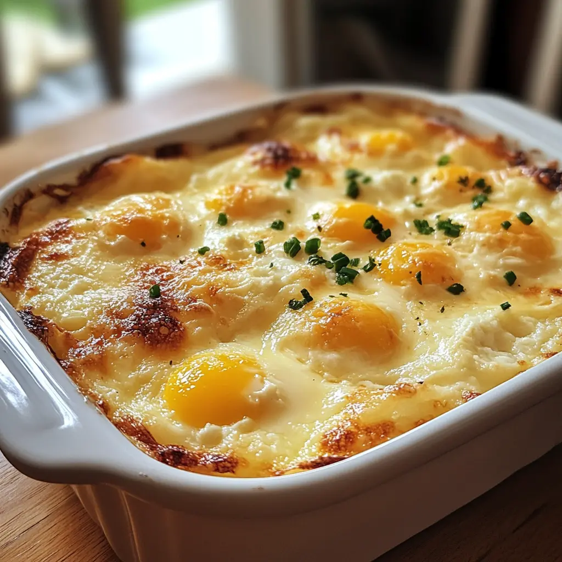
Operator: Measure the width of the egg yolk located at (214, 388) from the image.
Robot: Something like 1.5 inches.
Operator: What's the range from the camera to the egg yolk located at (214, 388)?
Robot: 14.8 inches from the camera.
